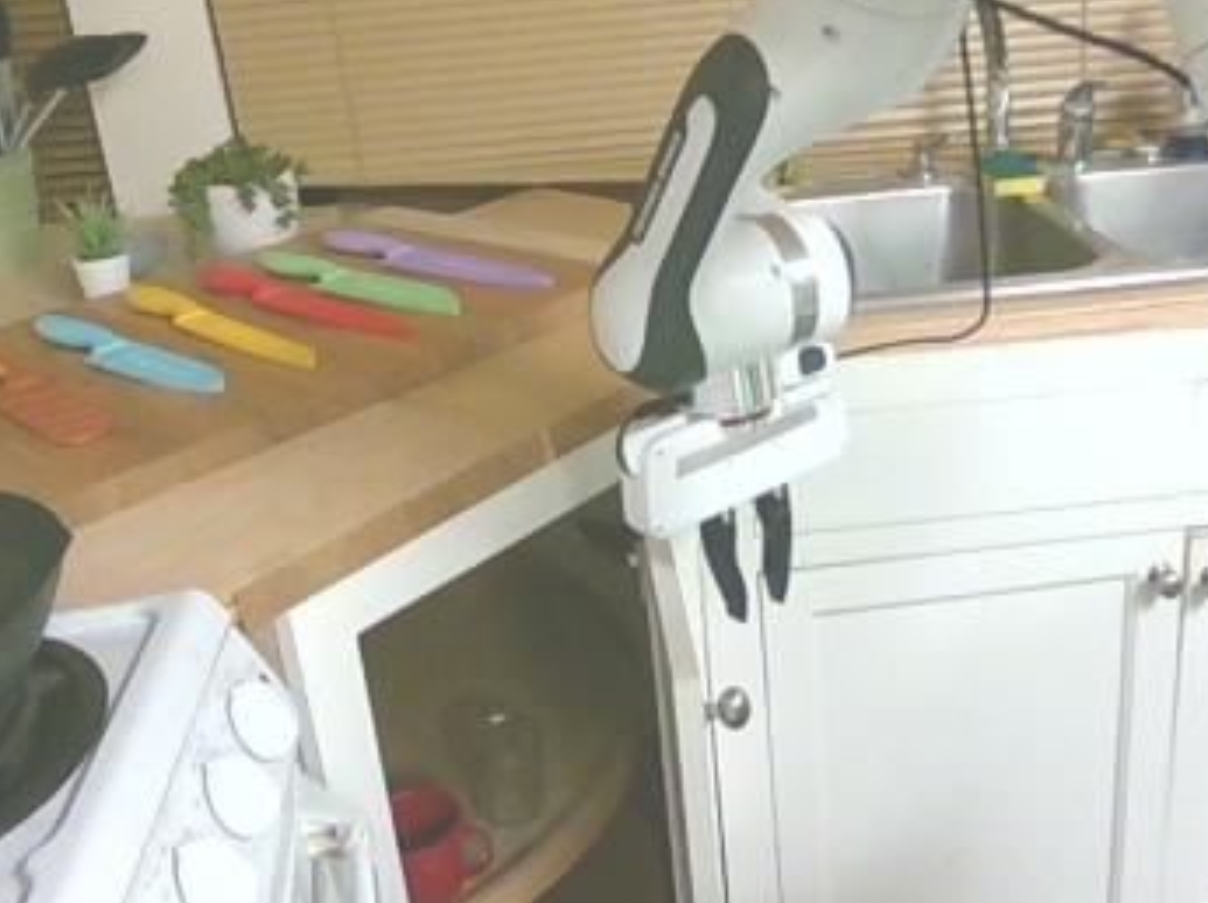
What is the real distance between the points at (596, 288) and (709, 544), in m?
0.258
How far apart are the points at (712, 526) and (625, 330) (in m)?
0.230
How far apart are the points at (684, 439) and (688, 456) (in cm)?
1.5
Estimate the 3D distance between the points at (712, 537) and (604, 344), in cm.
22.3
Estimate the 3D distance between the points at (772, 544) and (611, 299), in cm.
29.8
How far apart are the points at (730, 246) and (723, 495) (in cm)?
22.3
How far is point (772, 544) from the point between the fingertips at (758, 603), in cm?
4.9
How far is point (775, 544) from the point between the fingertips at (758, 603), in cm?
5.1
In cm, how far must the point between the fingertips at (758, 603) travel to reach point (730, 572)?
5.2
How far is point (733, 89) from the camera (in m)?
0.747
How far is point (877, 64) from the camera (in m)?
0.729
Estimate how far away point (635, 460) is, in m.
0.983
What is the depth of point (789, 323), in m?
0.893
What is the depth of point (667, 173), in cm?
80.4
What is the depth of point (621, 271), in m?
0.859
